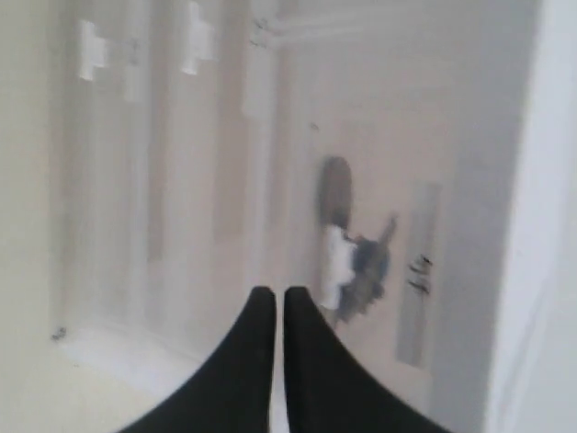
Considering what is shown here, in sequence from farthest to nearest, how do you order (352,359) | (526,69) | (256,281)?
1. (256,281)
2. (526,69)
3. (352,359)

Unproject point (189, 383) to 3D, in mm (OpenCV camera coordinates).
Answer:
(-16, 27, 74)

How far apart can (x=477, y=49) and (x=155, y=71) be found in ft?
0.60

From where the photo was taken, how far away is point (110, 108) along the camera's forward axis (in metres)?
0.27

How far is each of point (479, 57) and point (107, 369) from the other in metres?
0.27

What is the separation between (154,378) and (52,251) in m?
0.10

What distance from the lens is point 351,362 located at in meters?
0.08

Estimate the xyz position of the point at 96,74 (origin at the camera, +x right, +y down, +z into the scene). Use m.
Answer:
(-0.112, -0.083, 0.263)

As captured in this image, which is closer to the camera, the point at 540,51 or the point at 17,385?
the point at 540,51

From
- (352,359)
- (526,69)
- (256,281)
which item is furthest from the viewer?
(256,281)

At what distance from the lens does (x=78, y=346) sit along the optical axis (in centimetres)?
27.4

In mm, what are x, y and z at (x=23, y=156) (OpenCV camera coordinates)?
(-138, -31, 237)

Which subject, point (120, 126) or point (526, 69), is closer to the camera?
point (526, 69)

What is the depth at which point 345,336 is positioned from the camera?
202mm

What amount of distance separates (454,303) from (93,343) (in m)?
0.22

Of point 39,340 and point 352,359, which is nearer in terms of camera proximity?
point 352,359

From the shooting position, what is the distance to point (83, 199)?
266 millimetres

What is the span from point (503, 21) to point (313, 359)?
0.12 meters

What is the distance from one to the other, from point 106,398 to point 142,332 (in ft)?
0.17

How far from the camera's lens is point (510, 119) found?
0.14 metres

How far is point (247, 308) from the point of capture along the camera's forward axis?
10.3 cm

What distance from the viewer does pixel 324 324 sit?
0.318ft

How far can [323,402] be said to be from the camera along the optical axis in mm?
69
